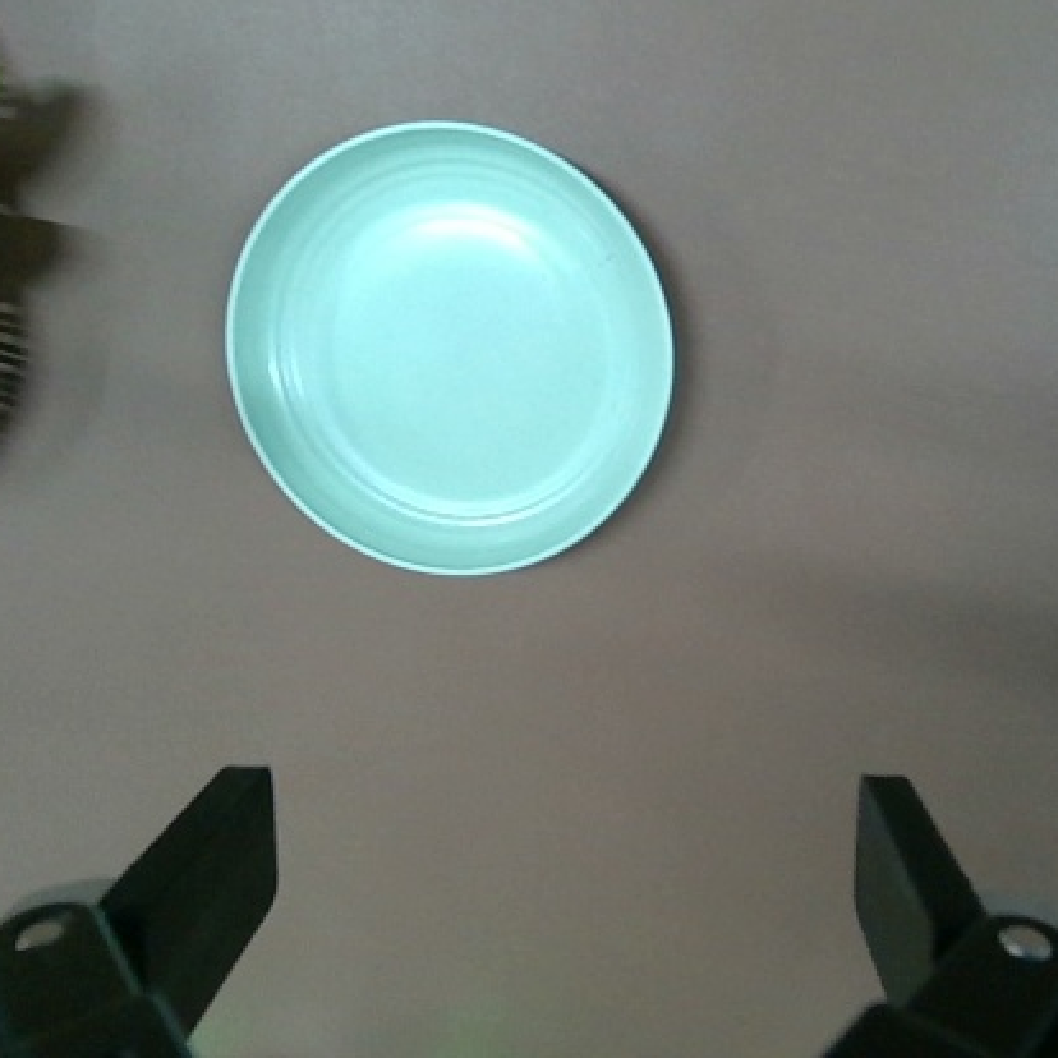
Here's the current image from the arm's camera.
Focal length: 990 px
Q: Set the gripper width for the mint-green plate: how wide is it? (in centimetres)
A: 19.7
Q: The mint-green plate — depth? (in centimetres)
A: 45.3
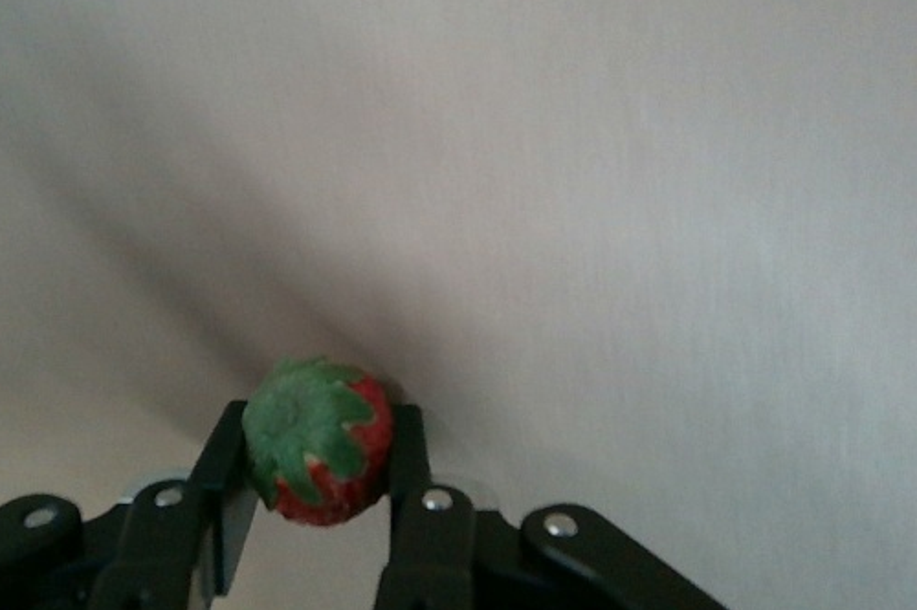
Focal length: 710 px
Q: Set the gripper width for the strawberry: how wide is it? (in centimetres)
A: 2.8
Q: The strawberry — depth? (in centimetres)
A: 13.4
